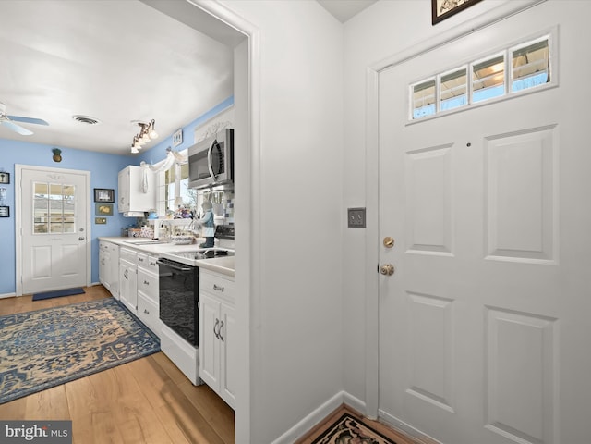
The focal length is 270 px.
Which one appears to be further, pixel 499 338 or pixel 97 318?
pixel 97 318

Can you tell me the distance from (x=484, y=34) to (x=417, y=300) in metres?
1.29

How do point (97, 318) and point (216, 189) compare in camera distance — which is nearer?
point (216, 189)

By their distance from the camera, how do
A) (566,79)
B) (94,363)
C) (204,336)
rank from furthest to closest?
(94,363), (204,336), (566,79)

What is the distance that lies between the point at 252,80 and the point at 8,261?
5442 millimetres

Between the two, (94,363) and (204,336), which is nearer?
(204,336)

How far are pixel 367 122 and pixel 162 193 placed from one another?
3991 millimetres

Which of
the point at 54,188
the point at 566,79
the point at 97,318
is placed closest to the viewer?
the point at 566,79

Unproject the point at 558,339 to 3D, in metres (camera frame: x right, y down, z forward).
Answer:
(1.03, 0.46, 1.06)

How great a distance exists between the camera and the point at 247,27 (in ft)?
4.06

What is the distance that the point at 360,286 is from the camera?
5.37 ft

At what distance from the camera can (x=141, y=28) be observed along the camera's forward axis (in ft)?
6.07

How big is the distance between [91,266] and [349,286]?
17.2ft

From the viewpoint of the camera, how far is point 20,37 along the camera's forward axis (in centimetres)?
190

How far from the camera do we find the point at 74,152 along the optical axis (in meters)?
4.81

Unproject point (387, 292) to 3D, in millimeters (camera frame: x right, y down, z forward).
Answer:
(524, 403, 1538)

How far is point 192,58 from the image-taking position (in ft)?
7.18

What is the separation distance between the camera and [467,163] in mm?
1263

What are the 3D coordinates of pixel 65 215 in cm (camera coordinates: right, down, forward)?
(-405, -12, 475)

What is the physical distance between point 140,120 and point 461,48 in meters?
3.56

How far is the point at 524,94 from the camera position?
1.12m

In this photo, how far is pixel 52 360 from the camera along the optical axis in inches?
91.0

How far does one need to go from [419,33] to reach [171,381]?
272 centimetres
